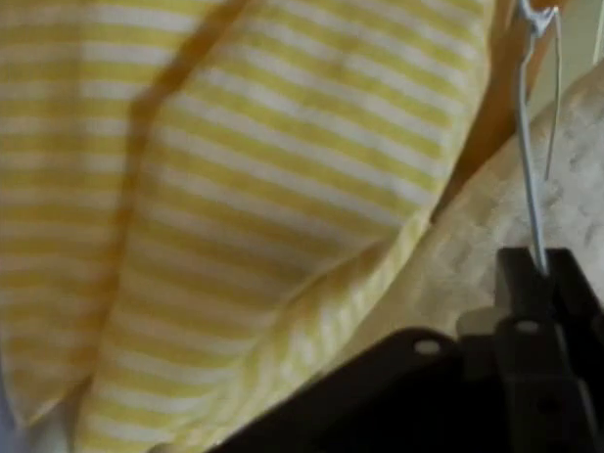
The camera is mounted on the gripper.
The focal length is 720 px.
The spot at <557, 351> sits 11.4 centimeters from the camera.
The distance from the camera to the spot at <429, 6> is 16.2 centimeters.
The distance from the camera to the spot at <173, 119> is 15.4 centimeters.
The camera sees the spot at <193, 224> at a depth of 15.7 centimeters.
In this image, the depth of the spot at <383, 84> is roughly 16.1 centimeters.
